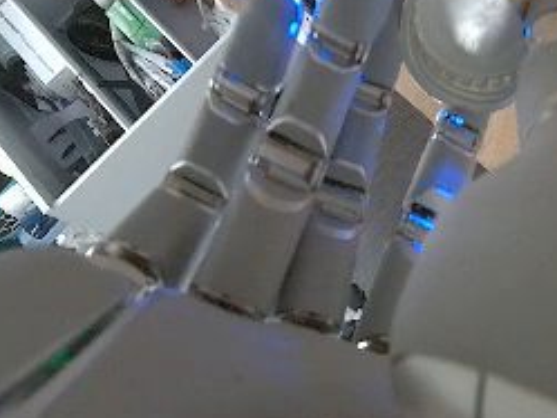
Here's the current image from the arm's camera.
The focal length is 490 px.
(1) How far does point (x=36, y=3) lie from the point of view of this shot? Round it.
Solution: 224 cm.
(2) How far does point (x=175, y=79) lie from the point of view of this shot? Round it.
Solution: 182 cm.
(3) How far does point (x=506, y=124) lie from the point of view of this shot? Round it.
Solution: 50 cm.
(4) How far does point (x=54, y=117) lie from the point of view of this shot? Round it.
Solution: 206 cm.
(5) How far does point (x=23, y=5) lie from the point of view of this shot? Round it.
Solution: 214 cm.
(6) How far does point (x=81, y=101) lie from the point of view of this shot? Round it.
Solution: 202 cm.
